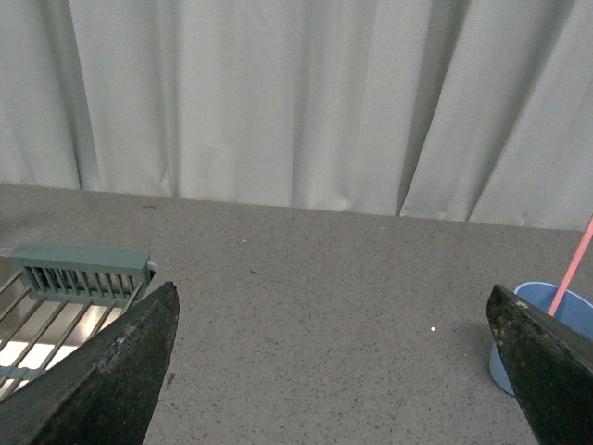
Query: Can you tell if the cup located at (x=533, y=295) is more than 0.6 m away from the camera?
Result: no
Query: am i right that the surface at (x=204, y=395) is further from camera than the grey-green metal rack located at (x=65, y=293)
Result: no
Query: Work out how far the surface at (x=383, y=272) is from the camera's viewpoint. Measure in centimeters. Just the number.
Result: 53.3
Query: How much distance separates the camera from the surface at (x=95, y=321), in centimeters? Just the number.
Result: 46.7
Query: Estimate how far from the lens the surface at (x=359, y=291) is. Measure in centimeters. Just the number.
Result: 49.7
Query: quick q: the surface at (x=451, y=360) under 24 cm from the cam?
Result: no
